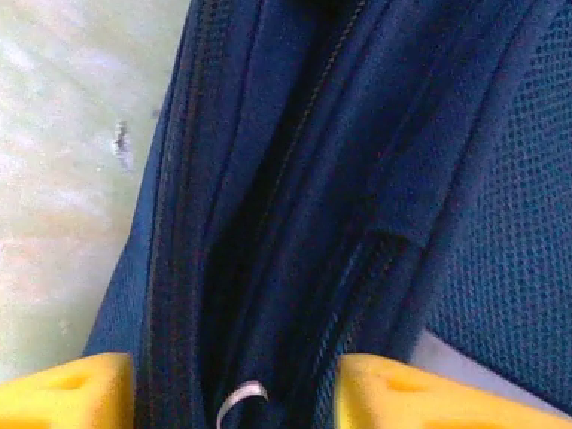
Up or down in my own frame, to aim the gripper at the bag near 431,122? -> Up
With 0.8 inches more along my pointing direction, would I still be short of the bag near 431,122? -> Yes
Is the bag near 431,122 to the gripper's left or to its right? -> right
